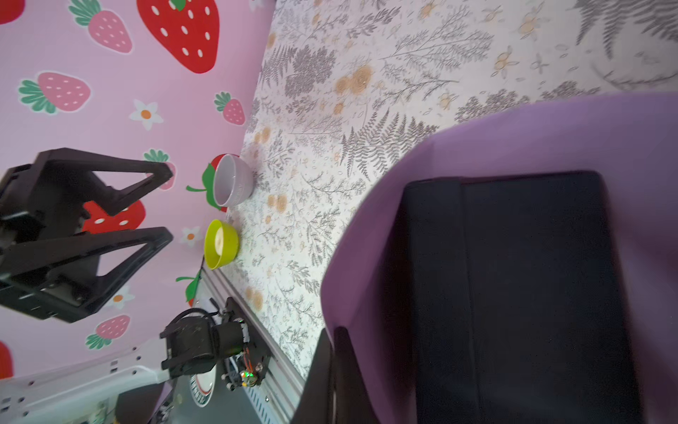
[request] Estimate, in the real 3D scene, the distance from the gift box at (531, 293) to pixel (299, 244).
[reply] 379 mm
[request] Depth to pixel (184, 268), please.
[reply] 702 mm
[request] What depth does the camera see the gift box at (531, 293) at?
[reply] 90 mm
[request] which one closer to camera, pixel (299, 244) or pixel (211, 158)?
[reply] Pixel (299, 244)
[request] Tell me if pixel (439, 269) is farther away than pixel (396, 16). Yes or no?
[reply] No
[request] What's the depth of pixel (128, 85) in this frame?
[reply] 519 mm
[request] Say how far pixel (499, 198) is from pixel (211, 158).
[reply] 720 mm
